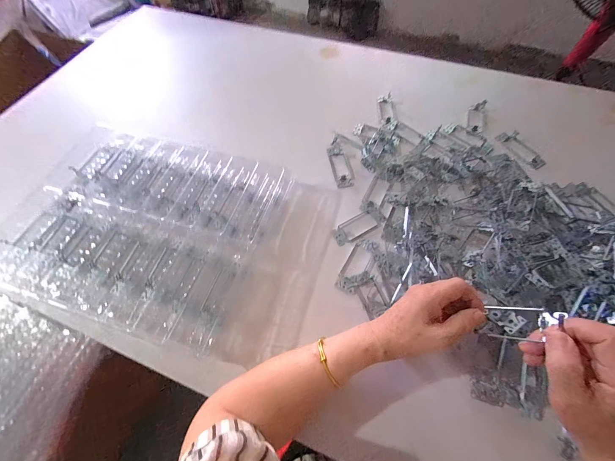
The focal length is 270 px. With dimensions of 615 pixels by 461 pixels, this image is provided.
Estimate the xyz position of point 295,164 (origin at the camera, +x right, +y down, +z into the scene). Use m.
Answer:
(-0.037, -0.196, 0.802)

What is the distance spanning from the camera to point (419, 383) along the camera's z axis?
39.1 centimetres

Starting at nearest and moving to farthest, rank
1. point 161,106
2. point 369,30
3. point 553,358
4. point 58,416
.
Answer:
point 553,358 → point 58,416 → point 161,106 → point 369,30

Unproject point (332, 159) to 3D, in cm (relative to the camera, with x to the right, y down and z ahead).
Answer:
(5.5, -15.4, 58.6)

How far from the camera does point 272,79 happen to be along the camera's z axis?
76.7 cm

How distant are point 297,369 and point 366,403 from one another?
0.133 metres

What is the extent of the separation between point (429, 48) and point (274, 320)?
2696 millimetres

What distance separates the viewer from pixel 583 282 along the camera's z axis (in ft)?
1.370

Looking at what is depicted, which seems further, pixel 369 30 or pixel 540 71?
pixel 369 30

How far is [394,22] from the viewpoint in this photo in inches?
87.72

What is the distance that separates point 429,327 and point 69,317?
1.743ft

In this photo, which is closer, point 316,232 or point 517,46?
point 316,232

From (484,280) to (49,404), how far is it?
76.7 cm

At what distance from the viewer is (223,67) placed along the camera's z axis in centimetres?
76.9

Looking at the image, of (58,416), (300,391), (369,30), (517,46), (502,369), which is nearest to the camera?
(300,391)

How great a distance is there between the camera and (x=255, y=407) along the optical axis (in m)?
0.314

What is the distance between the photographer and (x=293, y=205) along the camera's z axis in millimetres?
533

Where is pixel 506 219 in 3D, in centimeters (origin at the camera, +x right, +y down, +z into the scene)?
(35.7, -2.0, 48.5)

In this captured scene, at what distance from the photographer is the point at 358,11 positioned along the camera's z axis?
212.9cm

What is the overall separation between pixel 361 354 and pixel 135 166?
537 millimetres

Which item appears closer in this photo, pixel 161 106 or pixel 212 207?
pixel 212 207

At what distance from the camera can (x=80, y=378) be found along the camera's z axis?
50.6 centimetres
